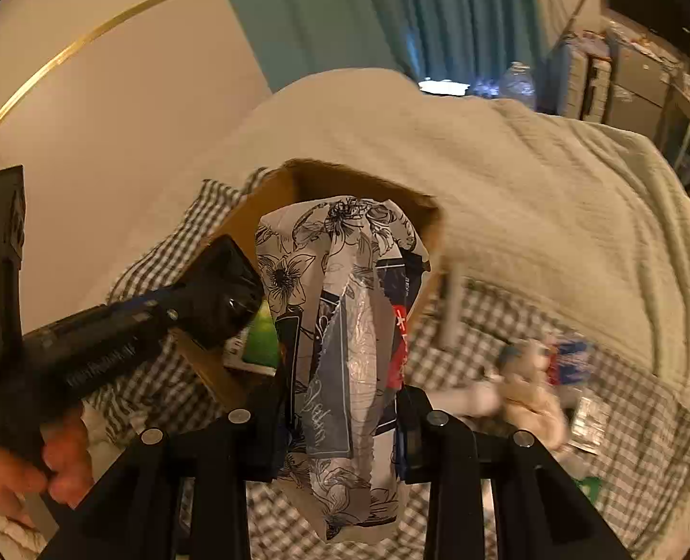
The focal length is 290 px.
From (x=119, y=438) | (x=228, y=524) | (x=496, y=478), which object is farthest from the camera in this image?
(x=119, y=438)

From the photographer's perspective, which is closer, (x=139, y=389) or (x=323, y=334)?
(x=323, y=334)

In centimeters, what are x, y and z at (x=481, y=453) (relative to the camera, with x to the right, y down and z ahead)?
(3.9, 4.8, 6.5)

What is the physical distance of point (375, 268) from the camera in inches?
3.40

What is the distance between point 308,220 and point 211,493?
0.086m

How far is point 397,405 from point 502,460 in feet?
0.124

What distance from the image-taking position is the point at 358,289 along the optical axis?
0.083m

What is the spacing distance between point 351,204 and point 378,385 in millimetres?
57

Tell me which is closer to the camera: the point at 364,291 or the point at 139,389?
the point at 364,291

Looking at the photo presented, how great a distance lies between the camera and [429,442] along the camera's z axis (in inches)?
2.87

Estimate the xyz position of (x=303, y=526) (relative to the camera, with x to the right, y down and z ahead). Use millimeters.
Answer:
(-38, 241, 209)

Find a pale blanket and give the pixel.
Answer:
(530, 180)

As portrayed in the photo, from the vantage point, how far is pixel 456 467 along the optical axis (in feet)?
0.186

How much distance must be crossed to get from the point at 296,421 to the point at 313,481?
0.021 m

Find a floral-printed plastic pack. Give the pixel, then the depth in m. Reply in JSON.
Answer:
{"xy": [339, 328], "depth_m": 0.080}

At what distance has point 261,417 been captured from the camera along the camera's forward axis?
8.0 centimetres

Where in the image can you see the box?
(415, 204)

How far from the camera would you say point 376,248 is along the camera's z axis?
0.290 ft

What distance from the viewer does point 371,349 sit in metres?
0.081

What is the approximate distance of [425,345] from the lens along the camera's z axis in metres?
0.292
